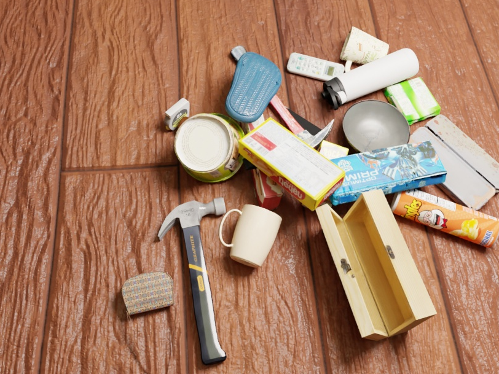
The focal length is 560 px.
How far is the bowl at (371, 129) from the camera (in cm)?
124.3
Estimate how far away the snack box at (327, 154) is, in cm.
118.5
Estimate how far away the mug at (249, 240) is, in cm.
108.5
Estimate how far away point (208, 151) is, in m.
1.096
